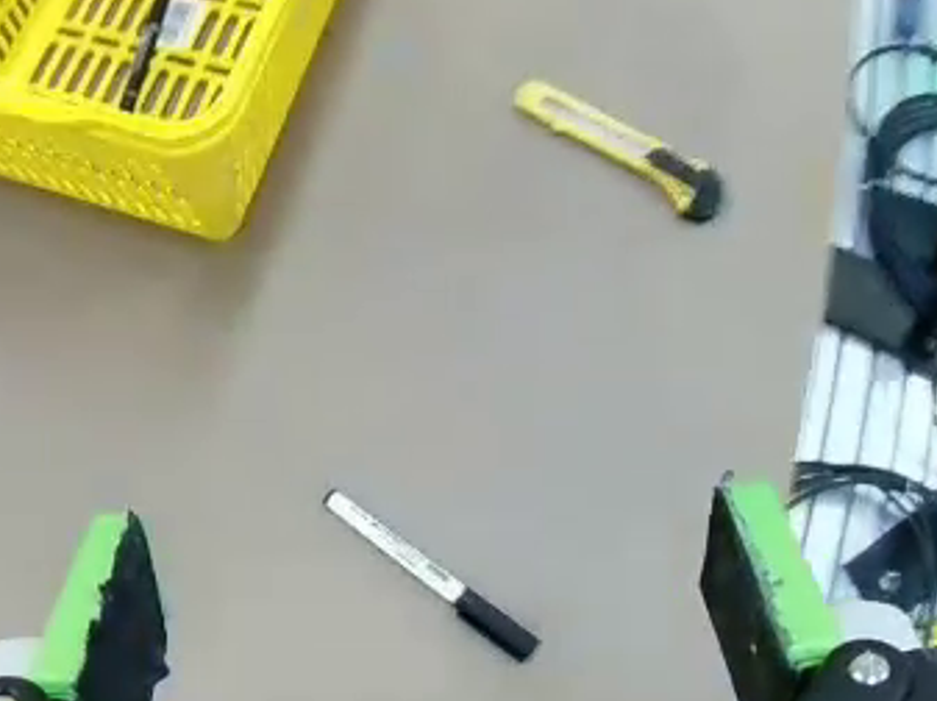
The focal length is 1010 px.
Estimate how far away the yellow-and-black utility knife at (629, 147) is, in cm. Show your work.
Real size ≈ 14.1 cm
Endpoints: (526, 81), (718, 205)
Size in the image = √((718 - 526)² + (205 - 81)²) = 229 px
Distance = focal length × real size / size in the image = 1010 × 14.1 / 229 = 62.2 cm
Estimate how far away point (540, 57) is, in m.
0.643
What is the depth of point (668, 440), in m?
0.538
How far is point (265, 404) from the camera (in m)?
0.545
